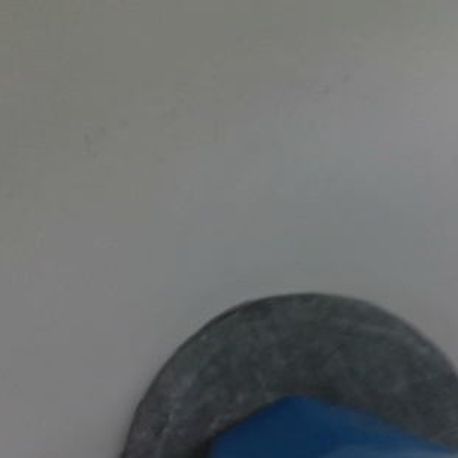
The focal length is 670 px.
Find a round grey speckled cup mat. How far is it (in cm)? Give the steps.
Pixel: (240, 356)
Opposite edges: (125, 442), (442, 354)
Apparent size = √((442 − 125)² + (442 − 354)²) = 329 px
True size ≈ 8.3 cm
Depth = focal length × true size ÷ apparent size = 670 × 8.3 ÷ 329 = 16.9 cm
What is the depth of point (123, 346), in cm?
16.1
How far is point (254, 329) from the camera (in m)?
0.17
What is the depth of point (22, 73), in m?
0.16
